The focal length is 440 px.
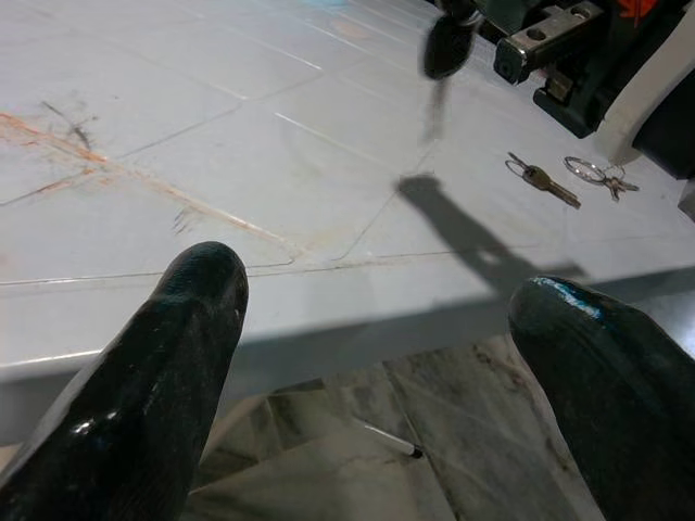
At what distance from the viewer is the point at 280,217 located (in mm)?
212

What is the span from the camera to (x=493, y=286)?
9.20 inches

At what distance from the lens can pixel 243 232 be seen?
0.643ft

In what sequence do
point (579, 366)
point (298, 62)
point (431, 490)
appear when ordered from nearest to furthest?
1. point (579, 366)
2. point (298, 62)
3. point (431, 490)

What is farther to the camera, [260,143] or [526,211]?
[526,211]

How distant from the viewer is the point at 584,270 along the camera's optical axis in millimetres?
280

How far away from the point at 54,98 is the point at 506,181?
289 mm

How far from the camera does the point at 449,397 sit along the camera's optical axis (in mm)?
968

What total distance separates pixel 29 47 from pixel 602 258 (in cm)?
37.0

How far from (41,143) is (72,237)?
6.0 centimetres

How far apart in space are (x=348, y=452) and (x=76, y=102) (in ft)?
2.550

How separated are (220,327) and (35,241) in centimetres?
11.4

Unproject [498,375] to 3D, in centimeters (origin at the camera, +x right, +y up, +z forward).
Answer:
(35.5, -27.5, 106.0)

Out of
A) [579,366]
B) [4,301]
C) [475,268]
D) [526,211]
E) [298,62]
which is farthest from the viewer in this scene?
[298,62]

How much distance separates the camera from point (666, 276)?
1.064 ft

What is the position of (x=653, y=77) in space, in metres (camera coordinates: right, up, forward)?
(0.088, 0.053, 0.128)

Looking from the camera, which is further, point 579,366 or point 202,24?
point 202,24

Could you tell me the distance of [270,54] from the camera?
13.63 inches

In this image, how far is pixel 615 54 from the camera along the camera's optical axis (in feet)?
0.471

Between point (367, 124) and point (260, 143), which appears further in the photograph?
point (367, 124)

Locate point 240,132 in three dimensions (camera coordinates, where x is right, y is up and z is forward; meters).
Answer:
(-0.063, 0.073, 0.252)

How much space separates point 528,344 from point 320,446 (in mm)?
819

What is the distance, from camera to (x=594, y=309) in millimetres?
78
